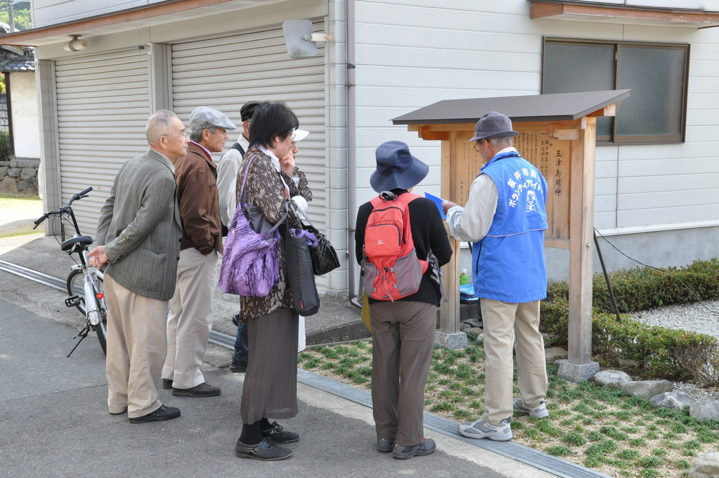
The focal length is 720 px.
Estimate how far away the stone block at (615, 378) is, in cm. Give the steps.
Edge pixels: (594, 376), (632, 380)
Real size ≈ 29.6 cm
Apparent size = √((632 − 594)² + (380 − 376)²) = 38 px
Depth = focal length × real size / apparent size = 720 × 29.6 / 38 = 560.8 cm
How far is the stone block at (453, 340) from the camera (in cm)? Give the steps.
Edge pixels: (434, 340), (468, 340)
Real size ≈ 30.8 cm
Apparent size = 468 − 434 = 34 px
Depth = focal length × real size / apparent size = 720 × 30.8 / 34 = 652.2 cm
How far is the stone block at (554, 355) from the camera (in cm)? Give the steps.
Edge pixels: (545, 356), (567, 352)
Real size ≈ 20.5 cm
Apparent size = √((567 − 545)² + (356 − 352)²) = 22 px
Depth = focal length × real size / apparent size = 720 × 20.5 / 22 = 670.9 cm
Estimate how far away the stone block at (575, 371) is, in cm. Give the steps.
Edge pixels: (558, 367), (600, 370)
Real size ≈ 33.0 cm
Apparent size = √((600 − 558)² + (370 − 367)²) = 42 px
Depth = focal length × real size / apparent size = 720 × 33.0 / 42 = 565.7 cm
